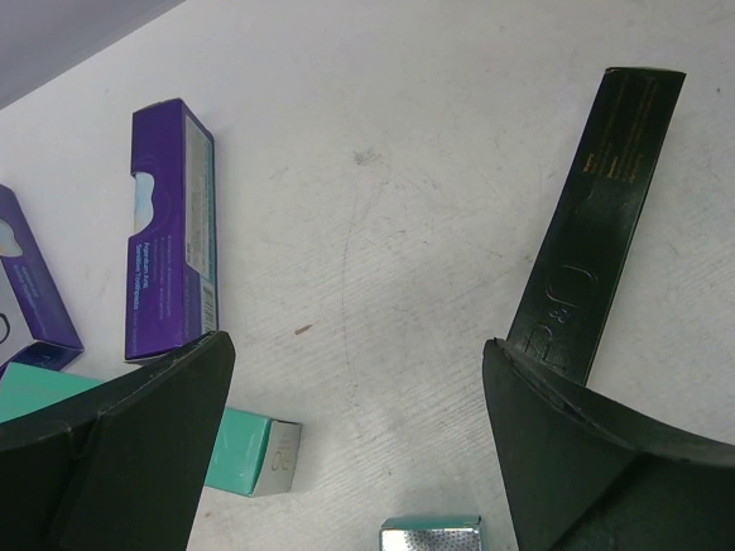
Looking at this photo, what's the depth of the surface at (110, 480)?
3.2 inches
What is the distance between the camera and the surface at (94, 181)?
16.3 inches
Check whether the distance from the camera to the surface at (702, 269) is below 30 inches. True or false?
true
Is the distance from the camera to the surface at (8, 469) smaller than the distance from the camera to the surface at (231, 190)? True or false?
true
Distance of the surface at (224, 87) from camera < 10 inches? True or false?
false
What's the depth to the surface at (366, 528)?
10.5 inches
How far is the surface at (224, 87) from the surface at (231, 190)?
4.0 inches
